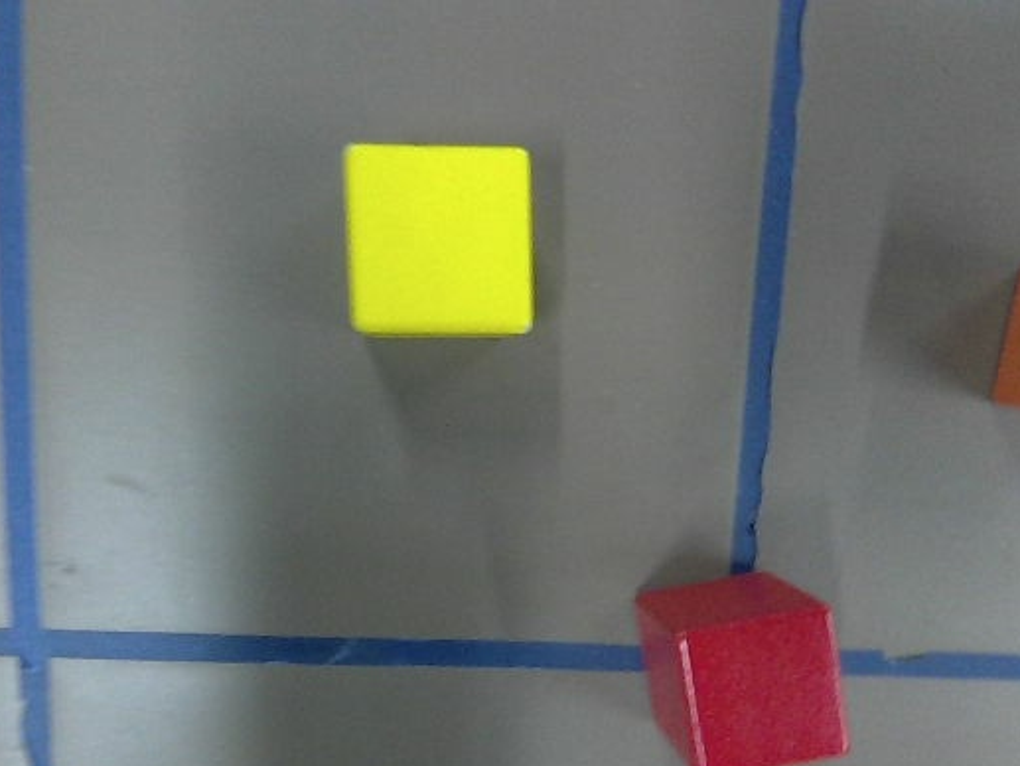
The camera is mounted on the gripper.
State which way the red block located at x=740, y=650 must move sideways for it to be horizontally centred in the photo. Left
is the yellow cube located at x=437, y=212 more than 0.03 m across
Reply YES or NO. YES
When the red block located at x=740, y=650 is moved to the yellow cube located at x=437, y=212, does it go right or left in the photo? Left
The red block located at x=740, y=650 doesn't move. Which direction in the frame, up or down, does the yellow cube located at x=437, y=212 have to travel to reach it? Down
